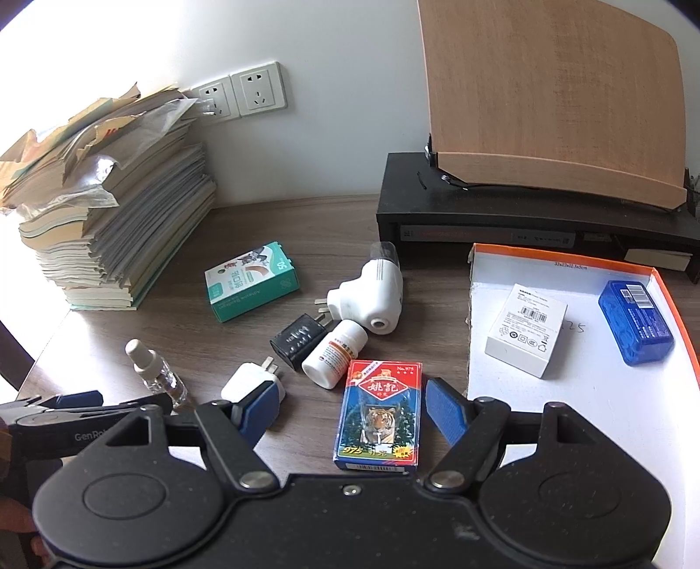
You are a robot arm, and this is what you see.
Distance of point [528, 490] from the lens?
It's 0.048 metres away.
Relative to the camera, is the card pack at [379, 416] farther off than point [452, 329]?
no
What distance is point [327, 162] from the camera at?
That's 0.507 metres.
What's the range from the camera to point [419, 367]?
It's roughly 0.257 metres from the lens.
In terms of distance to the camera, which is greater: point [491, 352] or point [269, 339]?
It's point [269, 339].
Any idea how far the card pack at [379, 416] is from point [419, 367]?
Somewhere around 0.053 metres.
